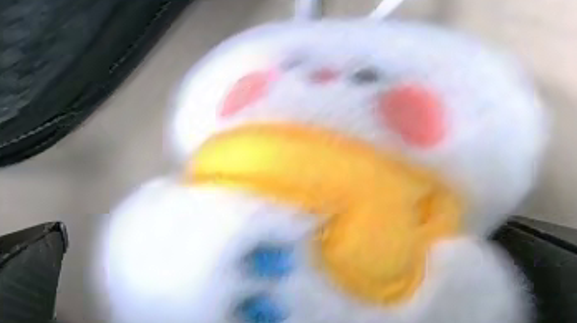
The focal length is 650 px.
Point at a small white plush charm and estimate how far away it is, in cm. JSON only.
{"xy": [325, 239], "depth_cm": 7.9}
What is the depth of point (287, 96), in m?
0.089
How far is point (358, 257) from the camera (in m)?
0.080
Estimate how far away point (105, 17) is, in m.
0.114
